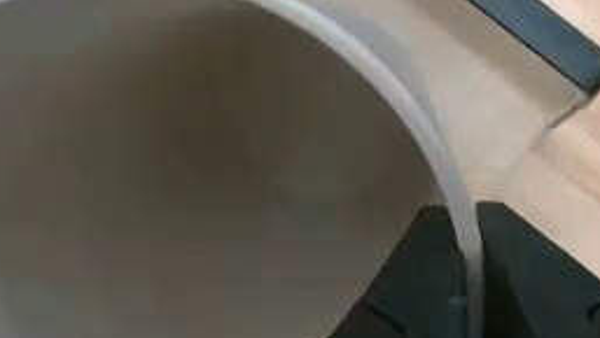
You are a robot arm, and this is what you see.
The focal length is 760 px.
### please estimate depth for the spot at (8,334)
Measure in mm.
129 mm.

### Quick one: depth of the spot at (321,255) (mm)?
174 mm.

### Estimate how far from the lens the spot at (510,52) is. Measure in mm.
214 mm.

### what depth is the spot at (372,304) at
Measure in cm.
7.6 cm.

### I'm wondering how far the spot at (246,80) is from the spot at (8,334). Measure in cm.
7.2 cm.

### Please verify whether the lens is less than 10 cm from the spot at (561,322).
Yep.

